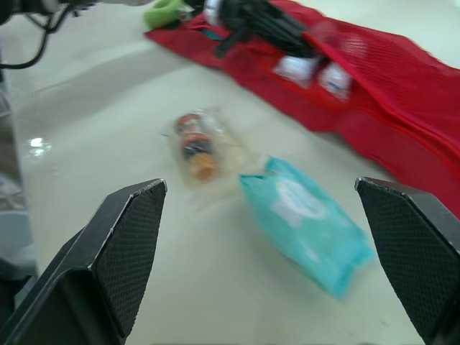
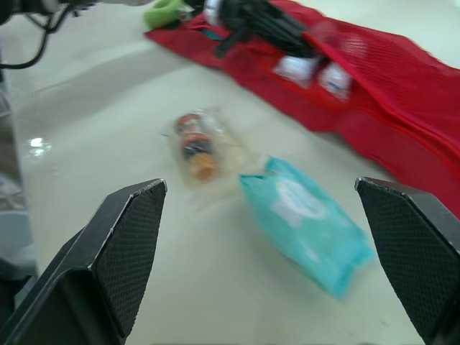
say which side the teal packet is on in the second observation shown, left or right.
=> right
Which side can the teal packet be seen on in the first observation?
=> right
